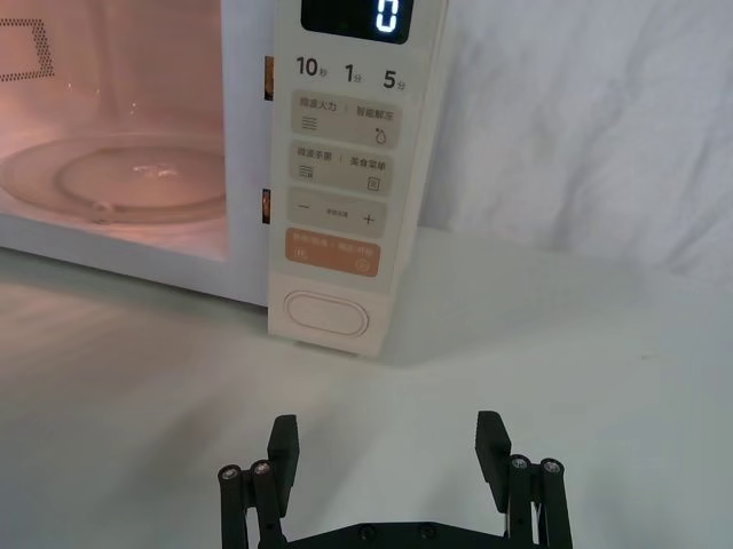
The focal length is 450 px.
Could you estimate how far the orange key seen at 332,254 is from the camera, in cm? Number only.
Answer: 27.4
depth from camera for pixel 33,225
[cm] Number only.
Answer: 34.5
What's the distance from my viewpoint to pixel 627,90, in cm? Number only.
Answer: 50.4
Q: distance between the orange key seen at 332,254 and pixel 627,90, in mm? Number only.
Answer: 436
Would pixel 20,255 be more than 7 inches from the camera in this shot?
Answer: Yes.
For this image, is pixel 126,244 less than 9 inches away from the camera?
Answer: No.
